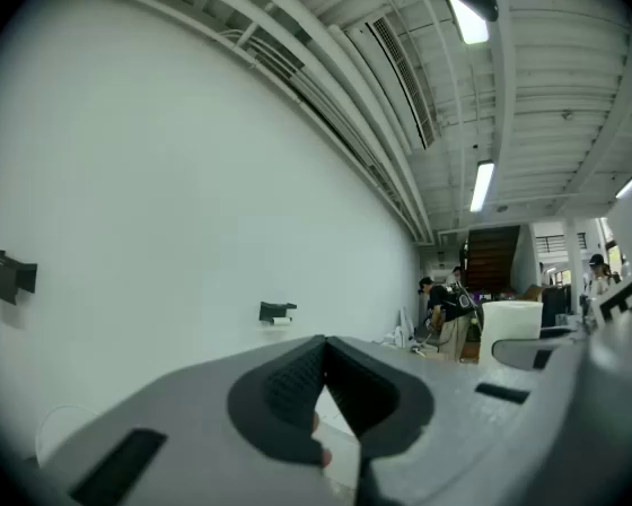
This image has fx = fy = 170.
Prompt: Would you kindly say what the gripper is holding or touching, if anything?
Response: A white object and some fingertips can be seen between the jaws, but it isn't clear whether the gripper is actually holding anything.

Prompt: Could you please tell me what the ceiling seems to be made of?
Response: White-painted metal, it seems

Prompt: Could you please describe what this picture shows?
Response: A wide-angle view past a grey gripper with black jaws shows a large white wall with dark fixtures mounted on it, a white ceiling with pipes and lights, and people in a busy room in the background.

Prompt: Verify: the holder at pixel (277, 311) has smaller depth from the camera than the spot at (292, 154).
Response: Yes

Prompt: Which of the spot at (275, 198) or the spot at (411, 234) is the shorter distance from the camera?
Response: spot at (275, 198)

